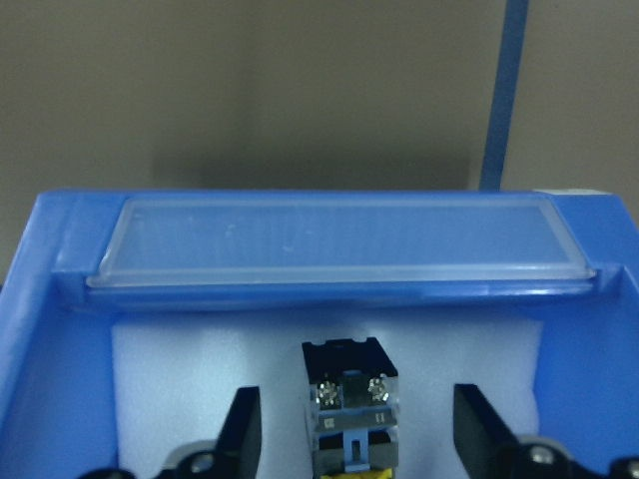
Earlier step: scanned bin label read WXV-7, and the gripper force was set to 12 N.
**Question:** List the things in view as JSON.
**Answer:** ["blue bin", "clear plastic label cover", "small black and grey component with screws", "pale bin liner", "black gripper fingers", "blue stripe"]

**Question:** How far is pixel (568,318) from me, looking through this camera? Measure in millimetres.
**Answer:** 172mm.

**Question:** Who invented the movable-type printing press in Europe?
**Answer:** Johannes Gutenberg

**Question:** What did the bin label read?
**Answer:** The bin label read WXV-7.

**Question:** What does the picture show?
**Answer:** A small black and grey component with two screws and a bit of yellow stands on a pale surface in a blue bin, between two dark gripper fingers.

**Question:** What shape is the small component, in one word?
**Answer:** Rectangular

**Question:** What distance separates pixel (319,447) from the camera? Measure in millimetres.
**Answer:** 156mm.

